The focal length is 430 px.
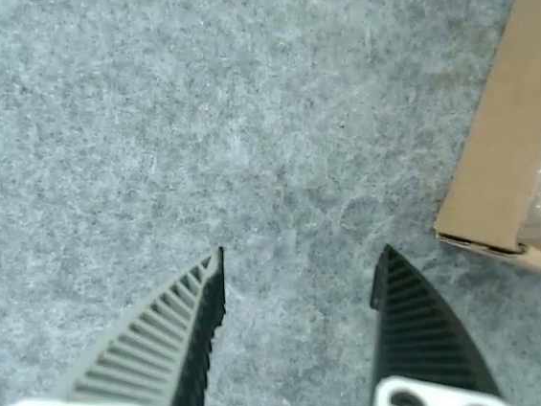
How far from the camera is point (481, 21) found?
16.4 cm

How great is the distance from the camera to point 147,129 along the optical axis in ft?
0.530

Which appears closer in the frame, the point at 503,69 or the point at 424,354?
the point at 424,354

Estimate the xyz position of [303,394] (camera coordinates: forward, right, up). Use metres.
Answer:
(0.171, 0.013, -0.077)

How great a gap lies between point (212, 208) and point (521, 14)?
0.133 m

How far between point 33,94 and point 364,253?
0.137m

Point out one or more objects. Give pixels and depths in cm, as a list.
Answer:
- box [502, 145]: 14.7 cm

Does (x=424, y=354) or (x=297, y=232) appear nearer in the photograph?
(x=424, y=354)

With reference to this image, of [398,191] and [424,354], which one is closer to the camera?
[424,354]

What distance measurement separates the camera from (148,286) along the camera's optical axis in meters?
0.165

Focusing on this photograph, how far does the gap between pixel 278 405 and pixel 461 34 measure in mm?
160

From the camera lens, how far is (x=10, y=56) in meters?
0.158

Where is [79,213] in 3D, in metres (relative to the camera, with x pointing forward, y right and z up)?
(0.162, -0.072, -0.004)

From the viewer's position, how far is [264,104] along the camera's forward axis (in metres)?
0.163

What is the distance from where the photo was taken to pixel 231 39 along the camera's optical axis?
0.161m

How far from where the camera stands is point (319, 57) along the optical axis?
0.533ft

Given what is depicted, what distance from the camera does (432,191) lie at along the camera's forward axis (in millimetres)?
168

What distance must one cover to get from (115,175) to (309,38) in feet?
0.290
